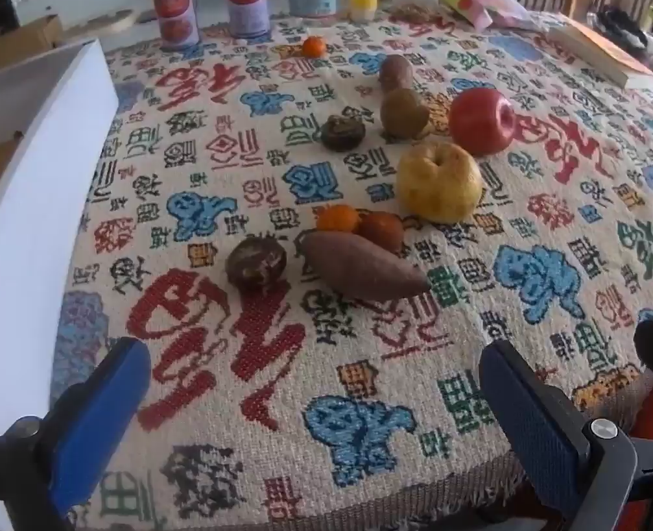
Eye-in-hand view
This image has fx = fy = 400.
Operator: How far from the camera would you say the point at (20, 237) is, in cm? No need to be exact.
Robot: 21 centimeters
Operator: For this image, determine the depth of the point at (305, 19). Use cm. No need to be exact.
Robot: 58 centimeters
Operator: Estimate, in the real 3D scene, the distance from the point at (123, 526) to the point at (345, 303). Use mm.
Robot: 203 millimeters
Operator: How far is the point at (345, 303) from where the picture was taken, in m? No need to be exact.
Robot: 0.27 meters
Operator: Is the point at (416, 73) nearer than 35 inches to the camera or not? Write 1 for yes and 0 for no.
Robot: 1
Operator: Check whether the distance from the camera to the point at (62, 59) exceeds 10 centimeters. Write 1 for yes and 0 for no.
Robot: 1
